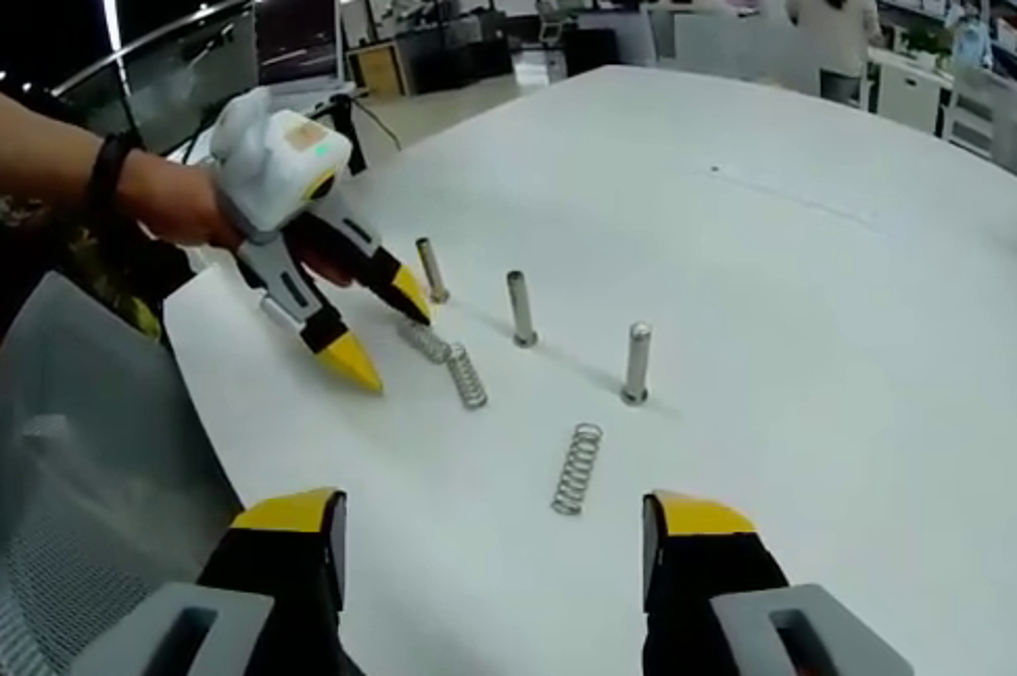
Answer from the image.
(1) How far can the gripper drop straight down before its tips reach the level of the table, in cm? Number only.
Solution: 9.9
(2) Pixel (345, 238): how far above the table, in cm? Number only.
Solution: 9.0
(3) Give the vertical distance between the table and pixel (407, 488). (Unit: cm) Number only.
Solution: 0.0
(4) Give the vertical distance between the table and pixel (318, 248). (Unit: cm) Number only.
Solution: 8.9
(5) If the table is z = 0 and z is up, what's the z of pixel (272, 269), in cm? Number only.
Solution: 10.6
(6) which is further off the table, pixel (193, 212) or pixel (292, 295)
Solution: pixel (193, 212)
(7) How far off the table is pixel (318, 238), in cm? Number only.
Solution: 9.7
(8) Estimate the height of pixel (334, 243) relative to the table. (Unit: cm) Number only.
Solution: 9.0
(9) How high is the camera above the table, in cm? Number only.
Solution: 22.5
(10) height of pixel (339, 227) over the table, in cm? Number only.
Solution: 9.8
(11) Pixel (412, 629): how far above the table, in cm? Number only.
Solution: 0.0
